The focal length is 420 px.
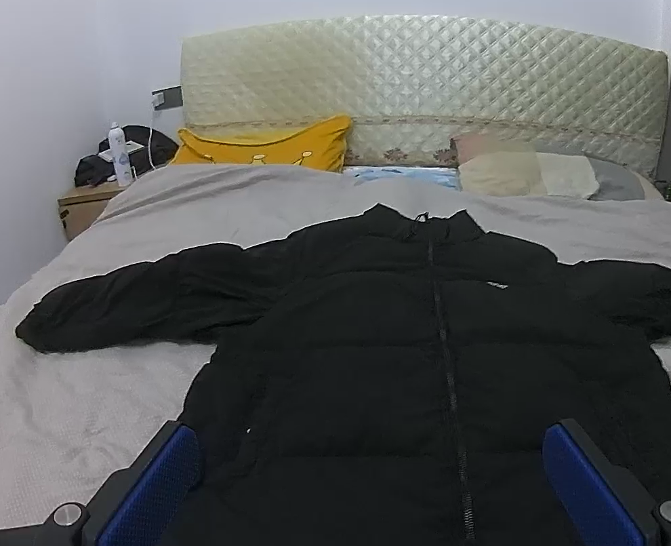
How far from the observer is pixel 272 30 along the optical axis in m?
1.22

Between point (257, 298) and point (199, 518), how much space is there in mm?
343

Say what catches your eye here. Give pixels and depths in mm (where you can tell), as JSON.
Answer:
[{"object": "black puffer jacket", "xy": [418, 384], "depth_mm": 422}, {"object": "nightstand", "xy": [89, 205], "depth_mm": 1301}, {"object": "grey bed", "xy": [5, 426]}, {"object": "yellow pillow", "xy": [262, 146], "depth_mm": 1279}]

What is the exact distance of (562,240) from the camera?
0.76 meters

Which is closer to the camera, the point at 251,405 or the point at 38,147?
the point at 251,405

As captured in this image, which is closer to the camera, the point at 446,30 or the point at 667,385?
the point at 667,385

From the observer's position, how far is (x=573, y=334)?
0.47 m

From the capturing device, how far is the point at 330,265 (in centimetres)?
64.9

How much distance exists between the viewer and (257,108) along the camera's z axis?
1.35 metres

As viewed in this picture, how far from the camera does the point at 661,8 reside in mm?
917

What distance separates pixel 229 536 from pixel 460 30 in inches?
53.90

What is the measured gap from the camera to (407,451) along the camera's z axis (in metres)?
0.35

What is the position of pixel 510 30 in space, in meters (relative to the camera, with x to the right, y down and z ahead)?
(0.525, -0.775, 1.071)

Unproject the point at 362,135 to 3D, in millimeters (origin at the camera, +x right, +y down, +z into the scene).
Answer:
(85, -455, 1335)

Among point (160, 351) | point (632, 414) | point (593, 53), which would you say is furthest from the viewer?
point (593, 53)

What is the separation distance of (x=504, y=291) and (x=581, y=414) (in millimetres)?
242

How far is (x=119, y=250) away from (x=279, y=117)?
741 mm

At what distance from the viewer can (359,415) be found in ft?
1.29
